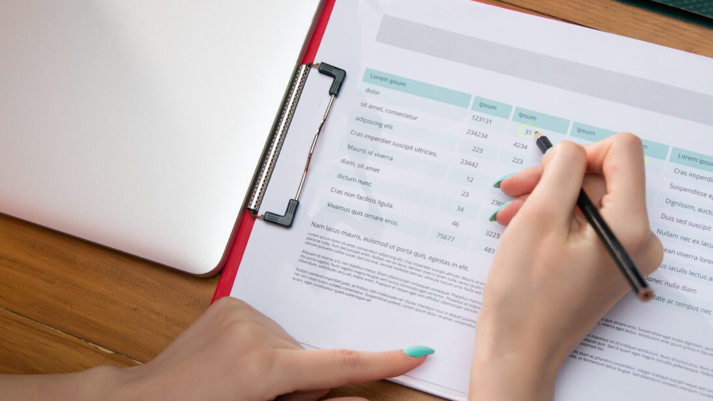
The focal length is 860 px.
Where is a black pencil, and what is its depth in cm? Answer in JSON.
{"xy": [608, 239], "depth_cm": 42.1}
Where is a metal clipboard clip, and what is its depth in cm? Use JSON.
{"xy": [282, 135], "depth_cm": 48.3}
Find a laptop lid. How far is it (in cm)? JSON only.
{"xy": [94, 31], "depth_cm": 49.8}
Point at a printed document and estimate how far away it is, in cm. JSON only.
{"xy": [481, 129], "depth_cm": 47.6}
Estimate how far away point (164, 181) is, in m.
0.473
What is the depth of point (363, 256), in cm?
46.4
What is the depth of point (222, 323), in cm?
43.4
